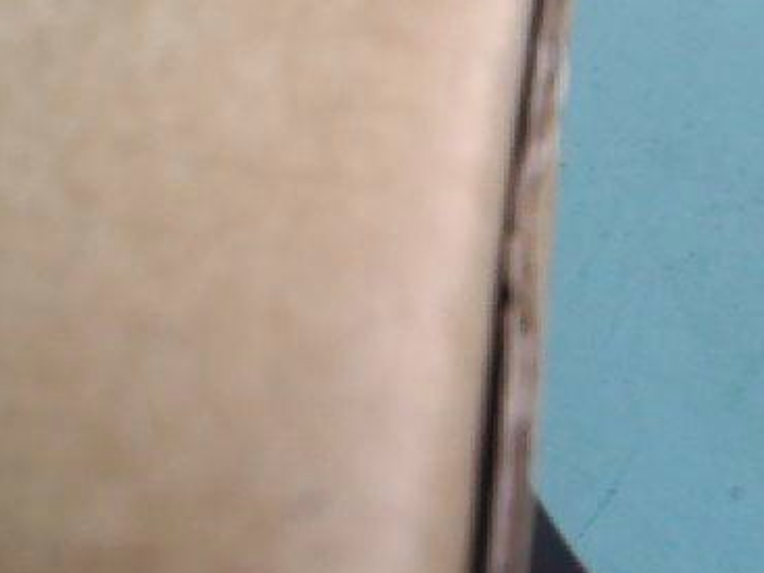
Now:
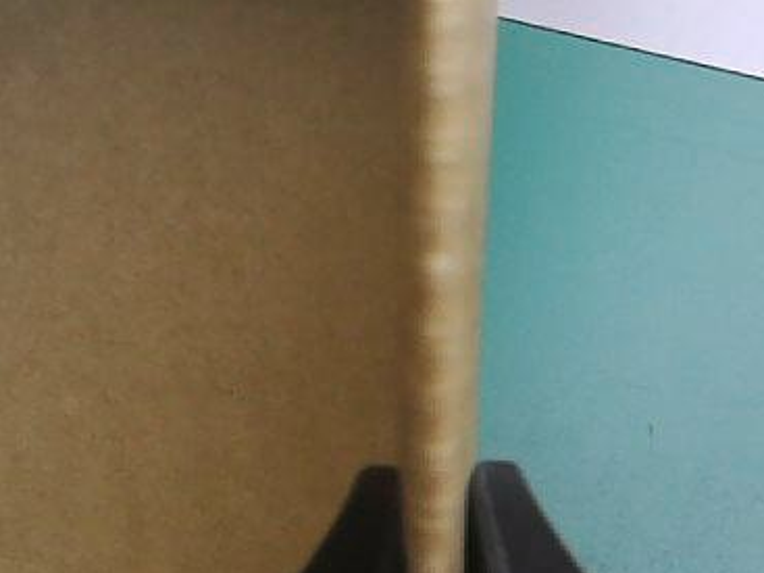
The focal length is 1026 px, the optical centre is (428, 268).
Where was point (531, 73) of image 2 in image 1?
out of view
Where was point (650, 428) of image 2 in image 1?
out of view
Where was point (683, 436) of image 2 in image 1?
out of view
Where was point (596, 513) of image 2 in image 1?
[758, 107]
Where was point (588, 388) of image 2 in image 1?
out of view
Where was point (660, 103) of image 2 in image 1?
out of view
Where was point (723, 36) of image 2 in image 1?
out of view
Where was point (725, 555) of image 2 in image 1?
out of view
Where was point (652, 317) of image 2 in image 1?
out of view
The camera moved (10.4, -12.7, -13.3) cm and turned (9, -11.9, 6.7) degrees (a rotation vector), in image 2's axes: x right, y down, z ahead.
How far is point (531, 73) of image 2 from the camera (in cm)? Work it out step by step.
Match in image 1: out of view, so can't triangulate
Depth ≈ 58.7 cm
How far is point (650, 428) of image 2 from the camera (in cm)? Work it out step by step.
Match in image 1: out of view, so can't triangulate
Depth ≈ 47.5 cm
